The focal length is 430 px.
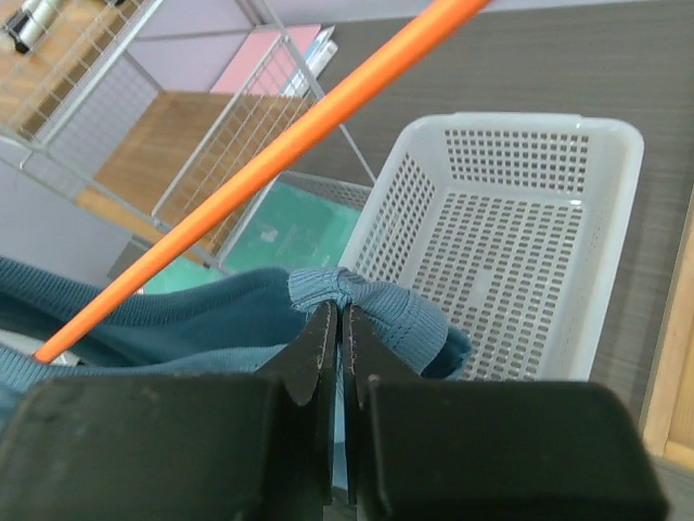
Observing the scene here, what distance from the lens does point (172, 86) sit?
917 mm

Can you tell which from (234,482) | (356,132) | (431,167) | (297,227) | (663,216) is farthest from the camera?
(356,132)

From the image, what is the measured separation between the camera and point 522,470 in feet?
0.098

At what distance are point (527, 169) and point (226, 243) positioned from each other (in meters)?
0.366

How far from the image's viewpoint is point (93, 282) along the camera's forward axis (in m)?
0.874

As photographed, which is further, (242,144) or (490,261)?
(490,261)

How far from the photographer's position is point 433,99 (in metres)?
0.698

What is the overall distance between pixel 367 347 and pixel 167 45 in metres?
0.993

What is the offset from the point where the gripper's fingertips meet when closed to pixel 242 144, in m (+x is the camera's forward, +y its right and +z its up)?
(0.253, -0.098, 0.127)

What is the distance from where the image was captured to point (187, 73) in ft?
3.075

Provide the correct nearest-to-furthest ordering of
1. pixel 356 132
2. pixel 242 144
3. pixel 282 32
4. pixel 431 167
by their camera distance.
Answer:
pixel 282 32 → pixel 242 144 → pixel 431 167 → pixel 356 132

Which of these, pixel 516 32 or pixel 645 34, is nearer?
pixel 645 34

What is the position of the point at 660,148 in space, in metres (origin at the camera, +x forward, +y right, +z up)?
(0.501, 0.373, 0.133)

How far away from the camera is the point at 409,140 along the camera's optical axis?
1.765 feet

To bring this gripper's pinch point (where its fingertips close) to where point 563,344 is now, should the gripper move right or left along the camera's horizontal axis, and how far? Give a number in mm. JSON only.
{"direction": "right", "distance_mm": 215}

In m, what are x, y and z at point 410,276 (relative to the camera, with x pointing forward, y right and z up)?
(0.557, 0.081, -0.021)

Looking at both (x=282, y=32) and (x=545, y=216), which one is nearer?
(x=282, y=32)

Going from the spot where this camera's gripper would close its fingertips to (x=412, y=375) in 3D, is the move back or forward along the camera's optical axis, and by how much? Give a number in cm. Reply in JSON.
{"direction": "back", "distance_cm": 6.7}

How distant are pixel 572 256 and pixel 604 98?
245 millimetres

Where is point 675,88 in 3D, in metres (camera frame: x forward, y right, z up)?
(0.527, 0.409, 0.215)

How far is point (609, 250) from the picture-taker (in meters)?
0.372

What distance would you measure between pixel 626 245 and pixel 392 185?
0.897 feet

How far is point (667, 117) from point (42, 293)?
2.120 feet

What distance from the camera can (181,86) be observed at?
0.935m

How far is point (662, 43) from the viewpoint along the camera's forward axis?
0.564m

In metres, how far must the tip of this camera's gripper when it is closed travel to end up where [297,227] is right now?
0.496

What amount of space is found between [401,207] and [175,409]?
0.526m
